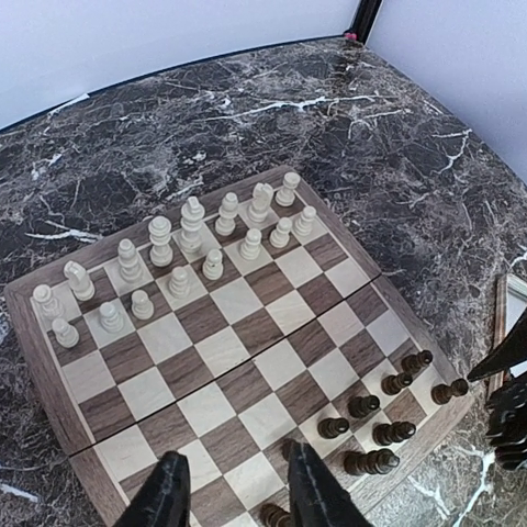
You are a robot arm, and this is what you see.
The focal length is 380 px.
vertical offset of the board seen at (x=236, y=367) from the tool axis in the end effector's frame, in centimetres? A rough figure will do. Down by 8 cm.
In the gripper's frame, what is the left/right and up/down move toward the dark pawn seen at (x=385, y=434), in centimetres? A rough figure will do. Right by 10 cm / down by 11 cm.
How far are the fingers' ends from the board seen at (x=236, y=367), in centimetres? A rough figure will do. 17 cm.
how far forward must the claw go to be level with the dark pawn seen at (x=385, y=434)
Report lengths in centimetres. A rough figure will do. 10 cm.
